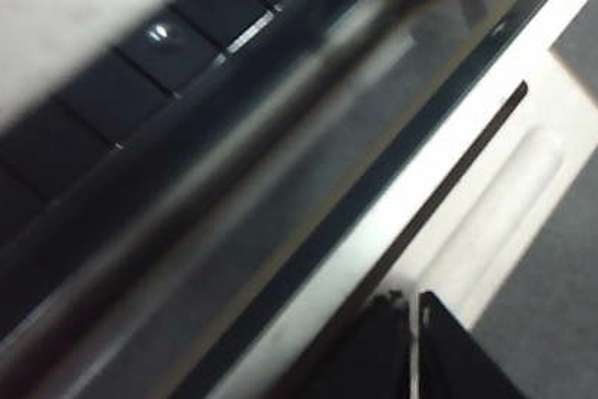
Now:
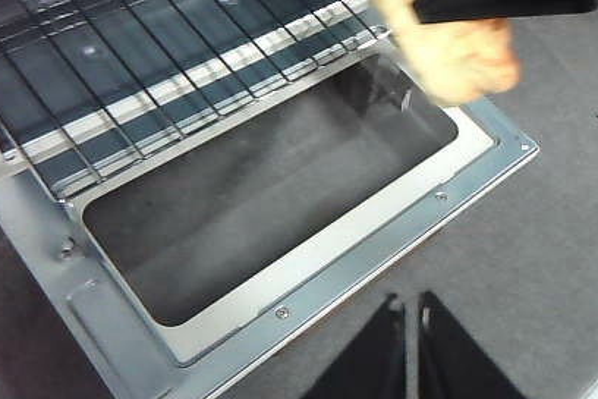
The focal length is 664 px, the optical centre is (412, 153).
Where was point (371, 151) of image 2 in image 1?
hidden
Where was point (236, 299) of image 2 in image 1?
out of view
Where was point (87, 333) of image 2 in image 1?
out of view
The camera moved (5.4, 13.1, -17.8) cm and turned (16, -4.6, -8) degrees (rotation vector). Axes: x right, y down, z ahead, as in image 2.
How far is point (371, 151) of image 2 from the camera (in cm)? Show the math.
Same point in image 1: hidden, so can't triangulate
Depth by eye ≈ 47.2 cm
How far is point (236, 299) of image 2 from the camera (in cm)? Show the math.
Same point in image 1: out of view, so can't triangulate
Depth by eye ≈ 34.9 cm
